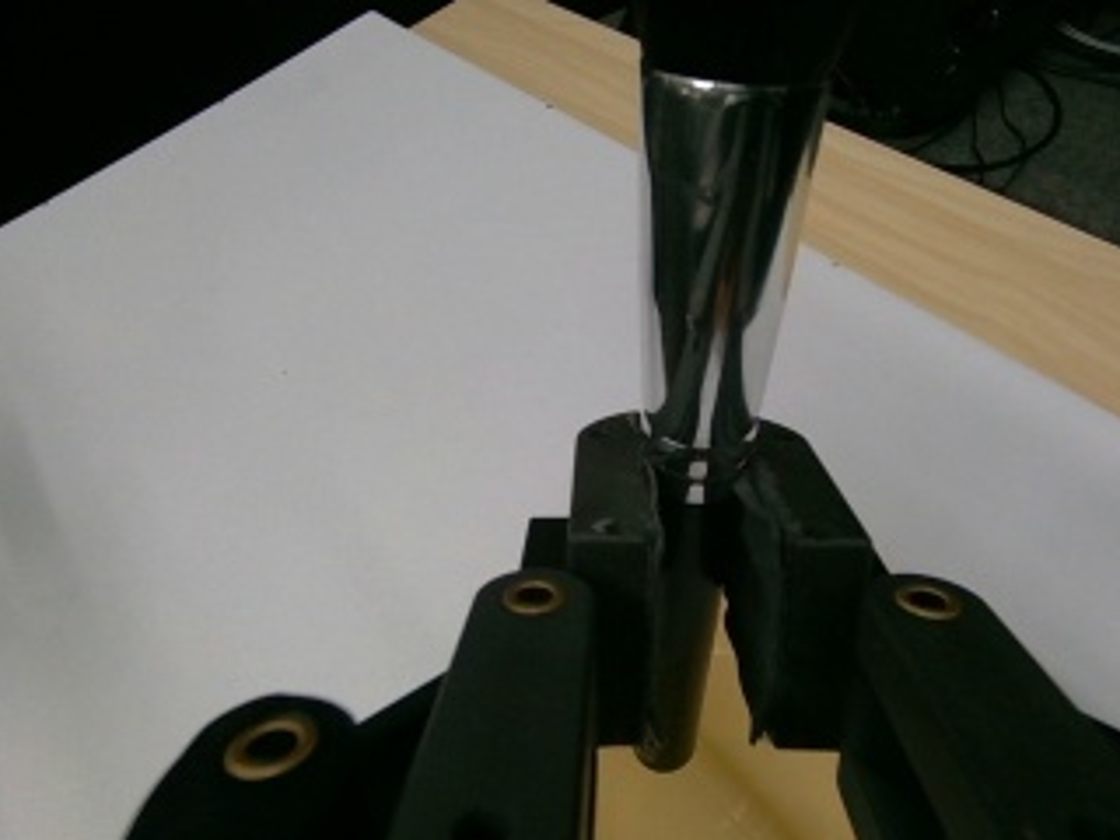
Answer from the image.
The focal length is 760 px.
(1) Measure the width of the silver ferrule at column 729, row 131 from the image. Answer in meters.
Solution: 0.015 m
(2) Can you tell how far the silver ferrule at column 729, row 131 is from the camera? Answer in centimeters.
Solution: 6.5 cm
